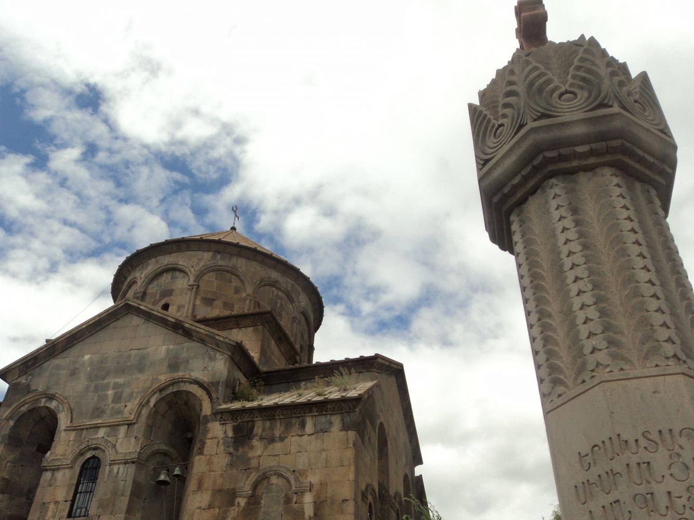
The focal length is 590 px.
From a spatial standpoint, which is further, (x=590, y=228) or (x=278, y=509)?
(x=278, y=509)

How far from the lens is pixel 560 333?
3.15 m

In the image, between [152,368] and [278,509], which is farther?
[152,368]

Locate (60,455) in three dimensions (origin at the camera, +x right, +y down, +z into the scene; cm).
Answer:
(-459, 313, 933)

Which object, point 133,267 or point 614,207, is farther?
point 133,267

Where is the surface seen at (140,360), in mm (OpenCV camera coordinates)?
(-3646, 1776, 10340)

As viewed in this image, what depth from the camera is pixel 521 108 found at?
12.7ft

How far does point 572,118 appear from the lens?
12.0 feet

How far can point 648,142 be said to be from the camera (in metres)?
3.70

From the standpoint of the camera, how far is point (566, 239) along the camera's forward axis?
3341 millimetres

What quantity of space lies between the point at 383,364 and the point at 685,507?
8.70 meters

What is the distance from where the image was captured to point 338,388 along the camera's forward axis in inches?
370

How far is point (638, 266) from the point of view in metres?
3.11

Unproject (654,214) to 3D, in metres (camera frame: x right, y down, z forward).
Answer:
(1.89, -0.28, 3.60)

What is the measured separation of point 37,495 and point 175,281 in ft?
21.8

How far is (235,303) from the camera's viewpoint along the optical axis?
14.5 m

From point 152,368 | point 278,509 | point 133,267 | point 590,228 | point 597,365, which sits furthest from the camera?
point 133,267

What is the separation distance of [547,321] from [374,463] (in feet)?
21.4

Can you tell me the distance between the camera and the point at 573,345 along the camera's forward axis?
301 cm

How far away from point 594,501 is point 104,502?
802 centimetres

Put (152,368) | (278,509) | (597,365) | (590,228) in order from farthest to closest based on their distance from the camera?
(152,368), (278,509), (590,228), (597,365)

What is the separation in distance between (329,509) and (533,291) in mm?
5394

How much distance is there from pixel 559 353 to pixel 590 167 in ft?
4.15
